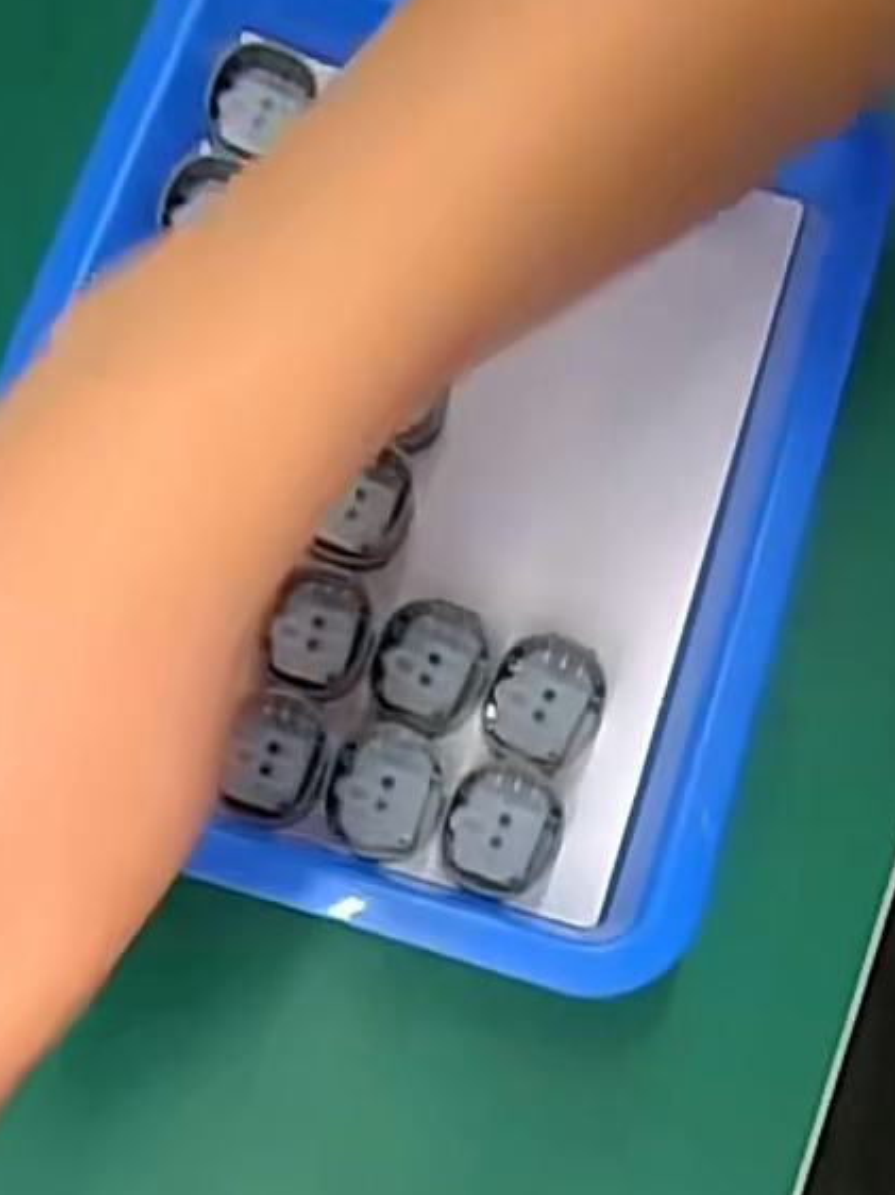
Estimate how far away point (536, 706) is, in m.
0.306
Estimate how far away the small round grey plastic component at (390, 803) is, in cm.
30.5
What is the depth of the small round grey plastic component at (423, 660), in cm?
31.1
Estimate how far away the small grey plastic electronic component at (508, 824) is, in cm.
30.3
